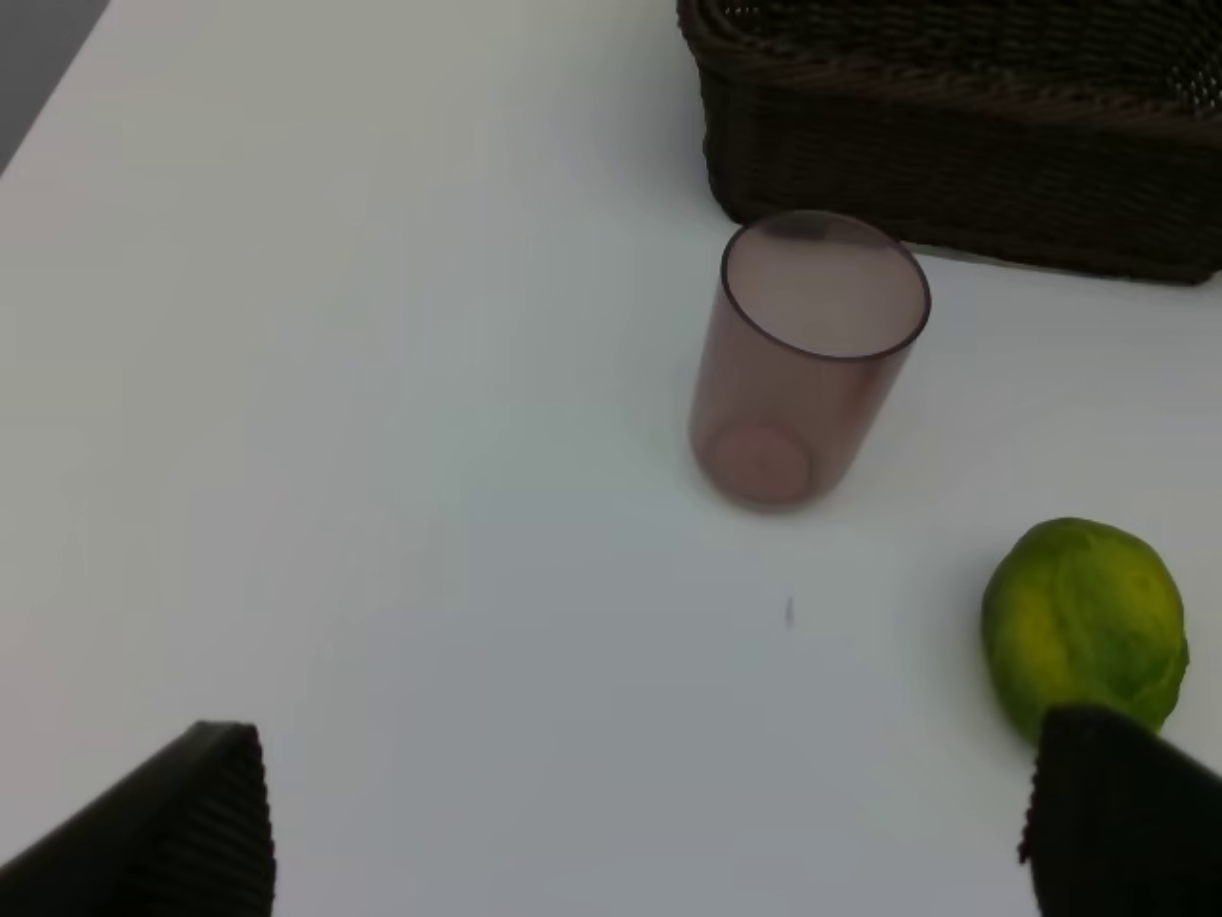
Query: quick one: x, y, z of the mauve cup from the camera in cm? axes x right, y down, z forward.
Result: (7.0, -5.5, 40.5)
